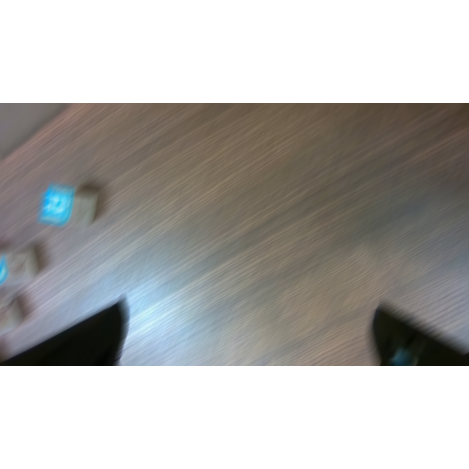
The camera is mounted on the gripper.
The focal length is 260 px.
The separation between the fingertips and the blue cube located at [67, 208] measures 23.0 centimetres.
